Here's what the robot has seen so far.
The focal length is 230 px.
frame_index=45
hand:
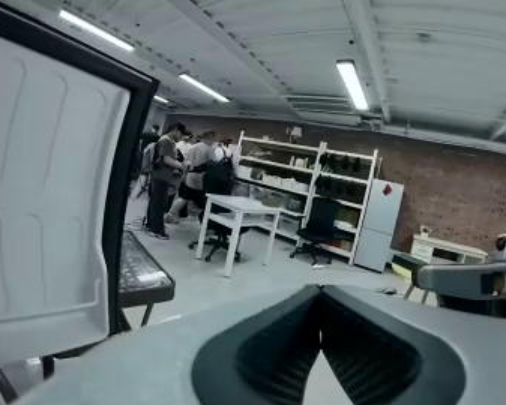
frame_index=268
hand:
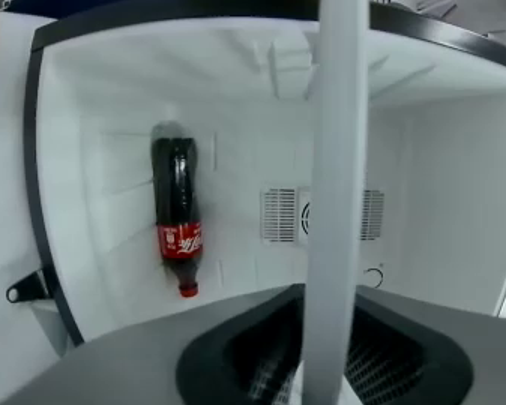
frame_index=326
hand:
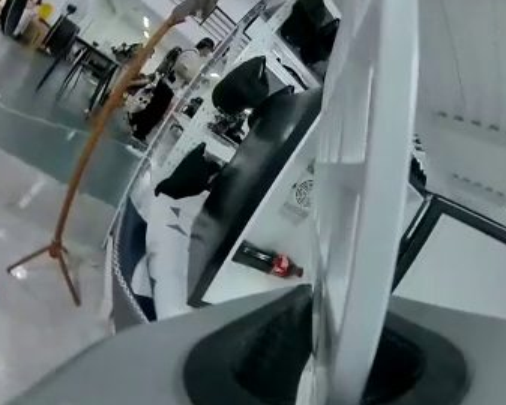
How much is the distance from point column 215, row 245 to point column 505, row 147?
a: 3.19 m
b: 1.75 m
a
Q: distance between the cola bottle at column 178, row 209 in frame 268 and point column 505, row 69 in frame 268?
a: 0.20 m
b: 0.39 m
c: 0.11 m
b
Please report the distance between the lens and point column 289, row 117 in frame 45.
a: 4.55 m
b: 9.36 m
a
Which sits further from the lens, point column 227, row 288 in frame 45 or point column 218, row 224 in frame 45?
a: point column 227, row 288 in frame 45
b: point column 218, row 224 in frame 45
b
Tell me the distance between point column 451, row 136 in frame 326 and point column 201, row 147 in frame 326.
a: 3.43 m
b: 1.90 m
a
